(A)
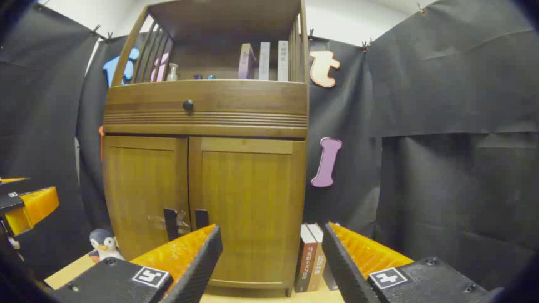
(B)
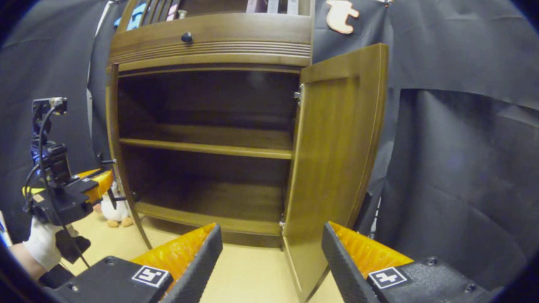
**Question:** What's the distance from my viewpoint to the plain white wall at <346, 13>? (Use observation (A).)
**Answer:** 1.078 metres

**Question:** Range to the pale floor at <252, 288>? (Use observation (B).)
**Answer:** 0.422 metres

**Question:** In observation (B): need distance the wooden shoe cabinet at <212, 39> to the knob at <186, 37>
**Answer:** 0.063 metres

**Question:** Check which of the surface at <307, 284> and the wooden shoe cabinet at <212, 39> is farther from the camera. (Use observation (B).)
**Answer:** The wooden shoe cabinet at <212, 39>

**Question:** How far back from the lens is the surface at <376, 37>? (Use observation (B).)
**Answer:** 0.827 metres

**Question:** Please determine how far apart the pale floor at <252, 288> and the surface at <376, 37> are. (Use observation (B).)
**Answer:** 1.386 metres

